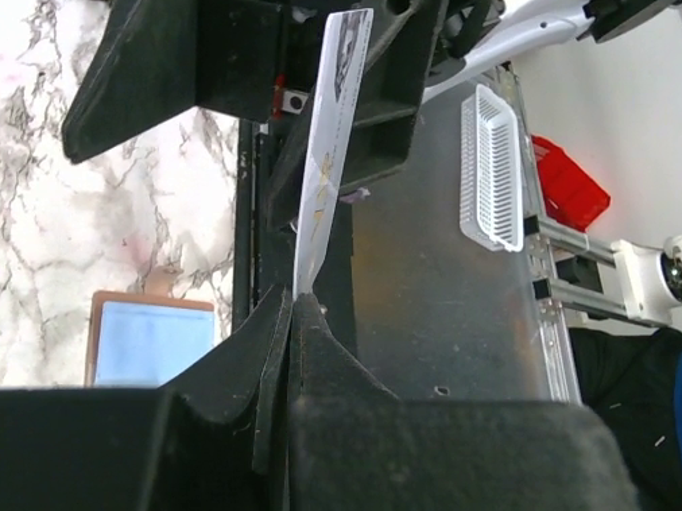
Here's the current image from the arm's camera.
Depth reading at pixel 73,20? 0.469 m
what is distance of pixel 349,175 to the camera 0.190 m
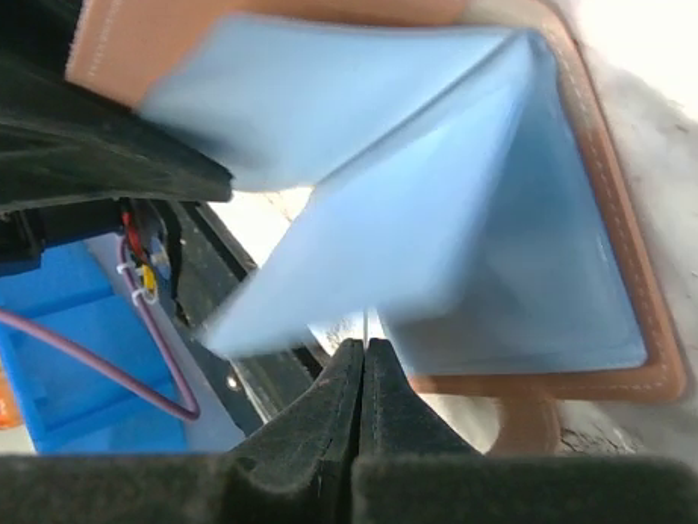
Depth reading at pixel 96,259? 0.648 m
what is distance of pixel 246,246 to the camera 0.298 m
